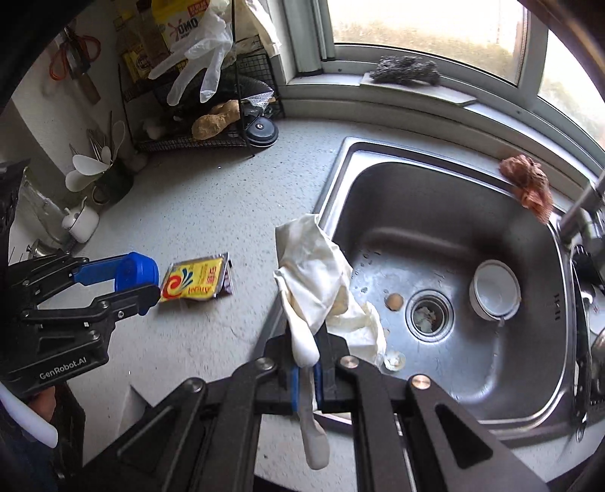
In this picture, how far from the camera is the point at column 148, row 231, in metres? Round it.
0.36 m
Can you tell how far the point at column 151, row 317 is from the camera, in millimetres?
270 mm
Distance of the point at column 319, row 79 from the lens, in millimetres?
377 mm
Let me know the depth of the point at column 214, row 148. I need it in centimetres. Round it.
46 cm
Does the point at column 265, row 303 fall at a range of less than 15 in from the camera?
Yep
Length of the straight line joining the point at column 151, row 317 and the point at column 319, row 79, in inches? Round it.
21 in
